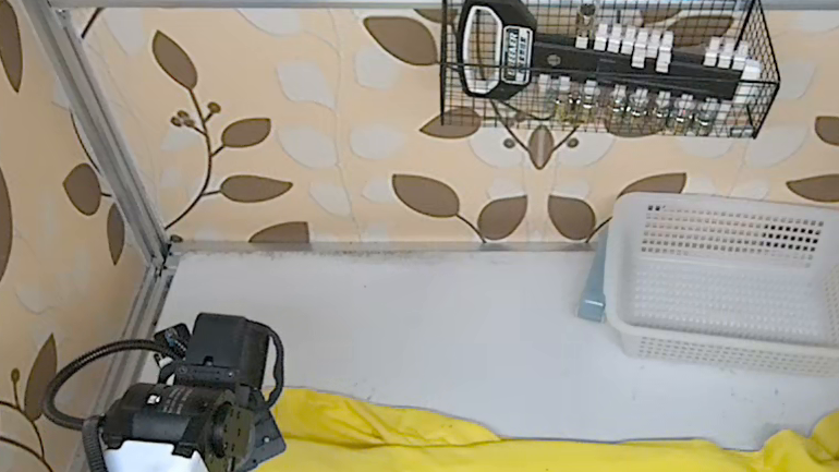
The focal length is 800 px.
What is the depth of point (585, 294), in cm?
113.0
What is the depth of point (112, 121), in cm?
109.5
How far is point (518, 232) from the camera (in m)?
1.254
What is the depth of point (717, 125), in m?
0.902
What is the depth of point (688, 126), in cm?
90.3
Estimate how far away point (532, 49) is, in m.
0.858
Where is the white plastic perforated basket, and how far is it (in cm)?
(777, 290), 118.0 cm
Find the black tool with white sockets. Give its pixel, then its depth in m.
(501, 55), 0.872 m
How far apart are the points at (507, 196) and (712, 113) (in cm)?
37.4
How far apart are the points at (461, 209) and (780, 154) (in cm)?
46.5
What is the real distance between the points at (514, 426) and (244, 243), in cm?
55.4
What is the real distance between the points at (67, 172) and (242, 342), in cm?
58.2
